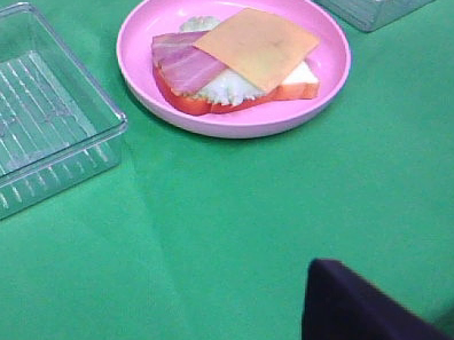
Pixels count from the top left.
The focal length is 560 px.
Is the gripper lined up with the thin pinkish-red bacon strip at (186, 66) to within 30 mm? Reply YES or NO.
NO
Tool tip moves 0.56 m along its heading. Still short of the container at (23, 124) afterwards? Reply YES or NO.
NO
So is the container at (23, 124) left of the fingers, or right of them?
left
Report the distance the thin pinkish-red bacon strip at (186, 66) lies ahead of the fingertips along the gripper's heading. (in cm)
39.3
